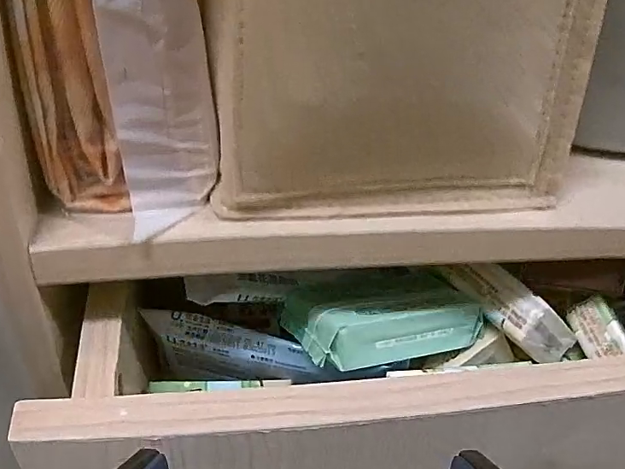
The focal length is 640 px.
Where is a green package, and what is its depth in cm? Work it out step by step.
Pixel: (368, 319)
Edges: (291, 333), (477, 303)
Span in the image = sqrt((477 - 291)^2 + (333 - 303)^2) = 188 px
Real span ≈ 7.8 cm
Depth = focal length * real span / span in the image = 640 * 7.8 / 188 = 26.6 cm
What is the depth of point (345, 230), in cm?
21.7
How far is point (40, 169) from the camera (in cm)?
21.1
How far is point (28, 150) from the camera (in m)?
0.201
